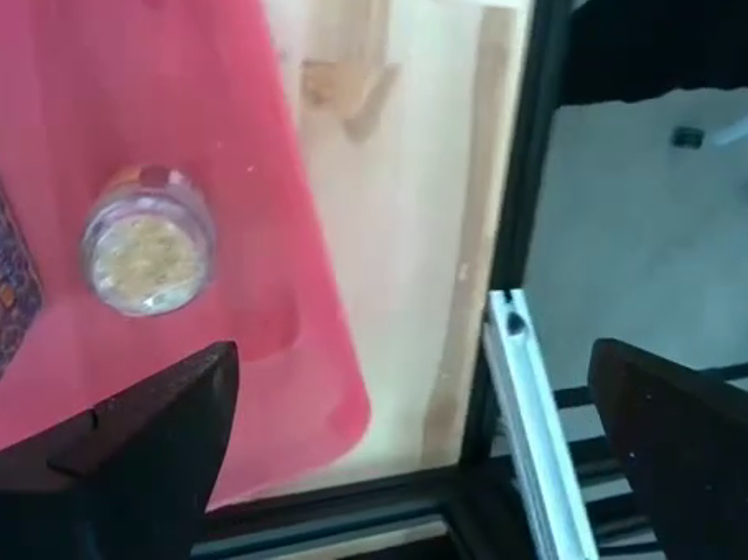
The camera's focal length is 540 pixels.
[request] The spice jar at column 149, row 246 would fall on which page of a book spread, left or right, if the image is printed mirrored?
[reply] right
[request] Which of the image's two halves, left or right, should you print if you want the part of the pink bin at column 78, row 73 in the print?
[reply] left
[request] If the spice jar switched sides relative to the gripper, would it end up on the camera's left?
[reply] no
